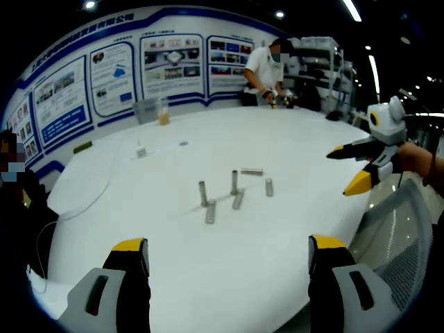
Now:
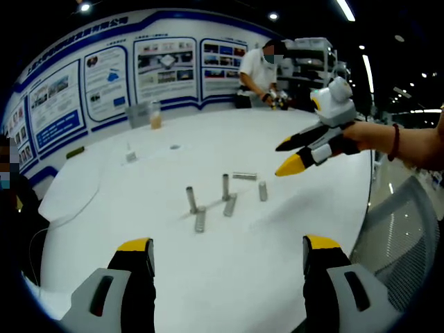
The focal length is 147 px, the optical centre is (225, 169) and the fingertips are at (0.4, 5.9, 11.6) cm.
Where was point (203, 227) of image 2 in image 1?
[213, 219]
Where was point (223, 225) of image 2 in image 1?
[231, 218]
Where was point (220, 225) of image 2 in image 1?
[229, 218]
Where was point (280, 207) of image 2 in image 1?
[285, 203]
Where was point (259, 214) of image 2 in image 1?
[265, 209]
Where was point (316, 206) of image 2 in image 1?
[319, 202]
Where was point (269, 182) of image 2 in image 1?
[275, 178]
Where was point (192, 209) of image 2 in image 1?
[203, 202]
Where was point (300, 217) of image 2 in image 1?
[304, 212]
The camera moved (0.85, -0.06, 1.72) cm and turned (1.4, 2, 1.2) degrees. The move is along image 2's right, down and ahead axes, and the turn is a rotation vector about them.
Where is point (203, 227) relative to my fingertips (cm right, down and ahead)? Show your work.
Match in image 1: (213, 219)
Lens distortion: small
Corrected for the turn = (213, 219) rotated by (-1.4, -2, -1.2) degrees = (209, 224)
Disparity in x = 209 − 203 = 6 px, too small to triangulate
Depth by eye ≈ 23.9 cm
Right of the camera ≈ -3.8 cm
Down from the camera ≈ 9.9 cm
Offset = (right, down, depth) − fingertips = (-3.8, 9.9, 23.9) − (0.4, 5.9, 11.6) = (-4.2, 4.0, 12.3) cm
Would closing now pinch that exact spot? no
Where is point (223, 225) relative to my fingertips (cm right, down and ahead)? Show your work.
Match in image 1: (231, 218)
Lens distortion: small
Corrected for the turn = (231, 218) rotated by (-1.4, -2, -1.2) degrees = (227, 222)
Disparity in x = 227 − 223 = 4 px, too small to triangulate
Depth by eye ≈ 24.5 cm
Right of the camera ≈ -0.4 cm
Down from the camera ≈ 9.6 cm
Offset = (right, down, depth) − fingertips = (-0.4, 9.6, 24.5) − (0.4, 5.9, 11.6) = (-0.8, 3.7, 12.9) cm
Would closing now pinch that exact spot? no
